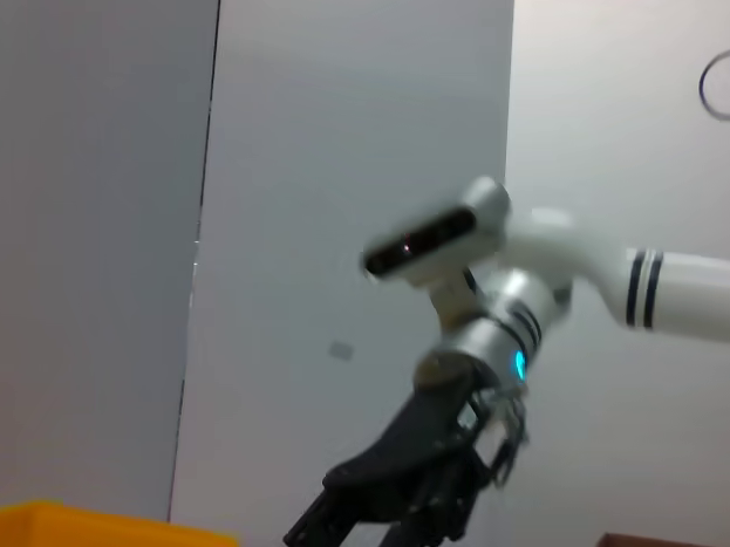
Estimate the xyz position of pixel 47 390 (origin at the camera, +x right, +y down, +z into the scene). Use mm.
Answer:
(-292, 108, 658)

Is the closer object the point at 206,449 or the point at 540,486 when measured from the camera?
the point at 206,449

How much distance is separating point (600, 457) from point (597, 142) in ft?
3.900

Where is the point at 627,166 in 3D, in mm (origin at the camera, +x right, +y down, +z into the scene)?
(1008, -411, 2780)

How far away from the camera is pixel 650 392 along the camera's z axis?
8.554ft

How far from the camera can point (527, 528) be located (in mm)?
2576

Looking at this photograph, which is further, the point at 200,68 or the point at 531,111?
the point at 531,111

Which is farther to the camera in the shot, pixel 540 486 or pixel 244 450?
pixel 540 486

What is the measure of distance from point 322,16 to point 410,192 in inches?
10.34

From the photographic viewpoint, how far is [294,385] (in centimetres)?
91.3

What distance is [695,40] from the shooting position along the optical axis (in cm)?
284.1

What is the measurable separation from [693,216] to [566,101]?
2.130ft

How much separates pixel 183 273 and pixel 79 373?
0.727 ft

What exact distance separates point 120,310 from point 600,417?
2.203 metres

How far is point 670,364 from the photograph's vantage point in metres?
2.619

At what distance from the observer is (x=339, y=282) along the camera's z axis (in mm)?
924

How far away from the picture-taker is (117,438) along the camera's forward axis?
77.7 cm

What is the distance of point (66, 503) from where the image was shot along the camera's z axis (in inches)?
27.51

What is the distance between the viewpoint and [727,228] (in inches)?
108.05

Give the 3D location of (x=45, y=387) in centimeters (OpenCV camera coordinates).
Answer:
(-29.2, 10.4, 65.4)

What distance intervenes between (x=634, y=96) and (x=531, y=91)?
39.4 cm
